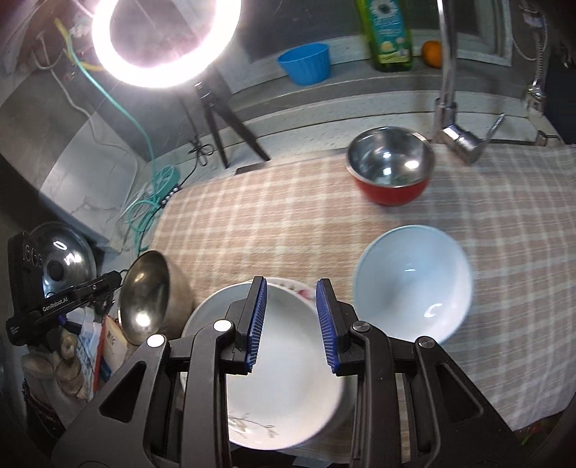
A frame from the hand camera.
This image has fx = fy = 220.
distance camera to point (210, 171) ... 50.5 cm
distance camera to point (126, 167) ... 54.8 cm
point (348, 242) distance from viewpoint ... 25.8 cm
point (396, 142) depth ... 25.6 cm
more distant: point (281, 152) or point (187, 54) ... point (281, 152)
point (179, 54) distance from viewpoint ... 24.4 cm
